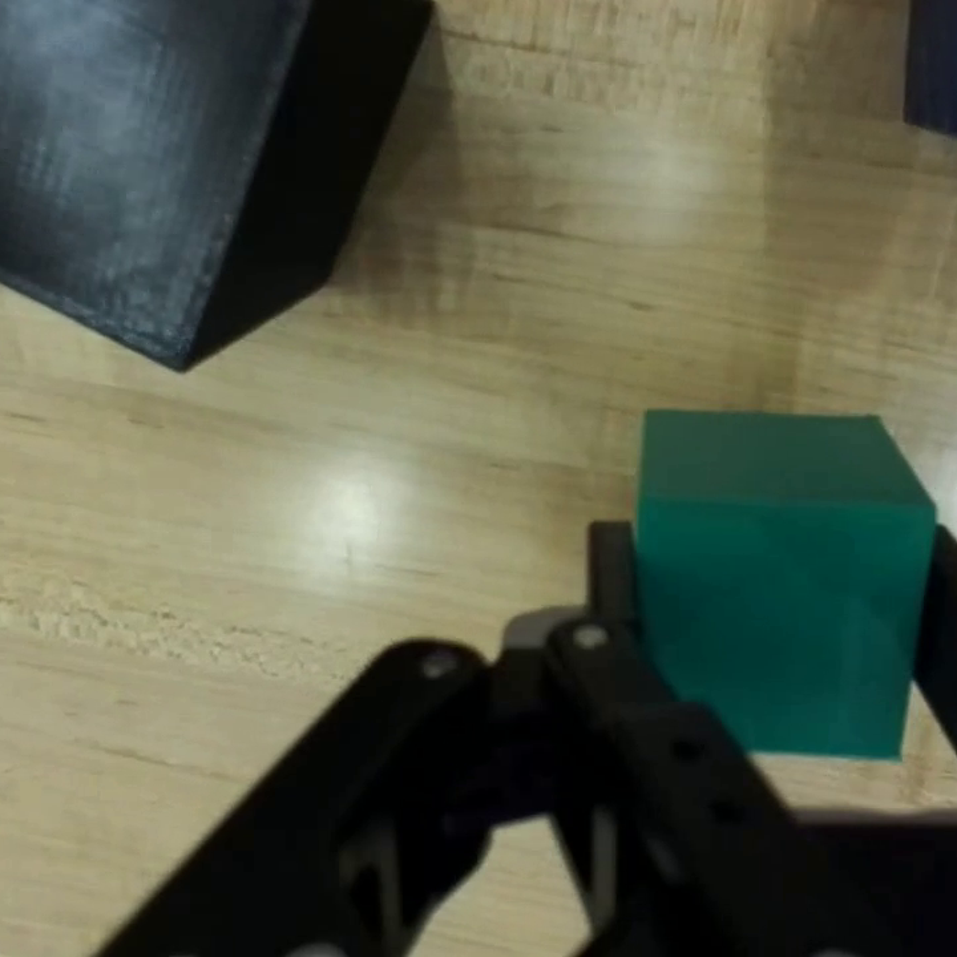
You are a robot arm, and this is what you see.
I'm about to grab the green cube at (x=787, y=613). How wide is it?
4.3 centimeters

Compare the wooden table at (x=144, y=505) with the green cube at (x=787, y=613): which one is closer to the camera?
The green cube

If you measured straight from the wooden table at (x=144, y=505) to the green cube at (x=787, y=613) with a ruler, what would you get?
17.8 centimeters

